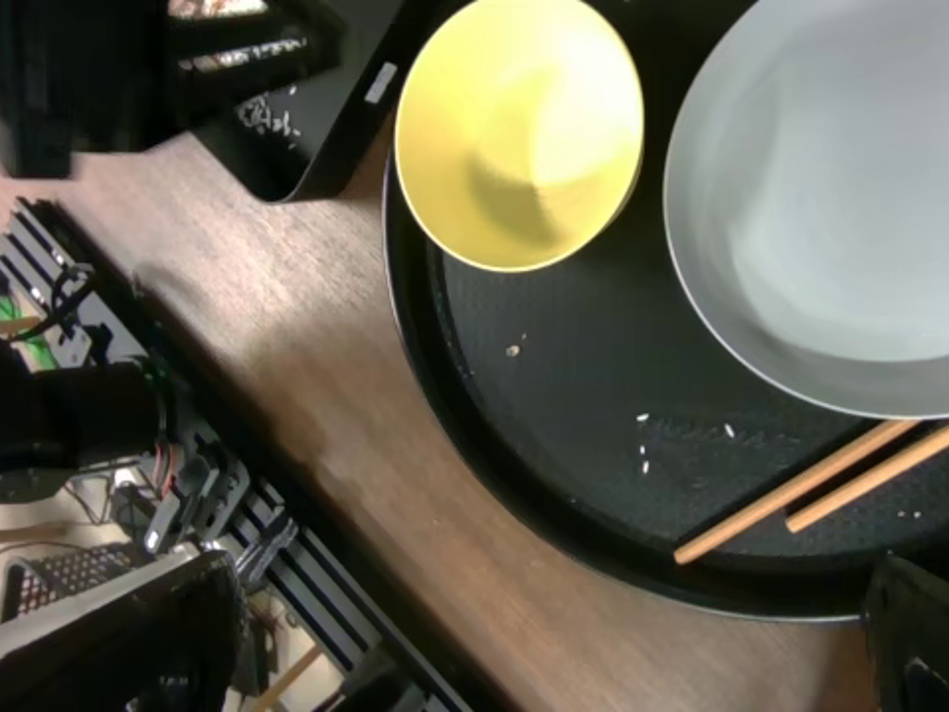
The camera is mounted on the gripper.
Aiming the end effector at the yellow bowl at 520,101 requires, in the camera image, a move up.
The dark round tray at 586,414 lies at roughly 33 cm from the camera.
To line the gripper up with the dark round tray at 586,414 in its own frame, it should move 2 cm to the right and 9 cm down.
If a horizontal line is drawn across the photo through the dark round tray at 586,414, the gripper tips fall below it.
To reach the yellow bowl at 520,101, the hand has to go left.
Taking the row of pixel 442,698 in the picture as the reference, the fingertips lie above it.
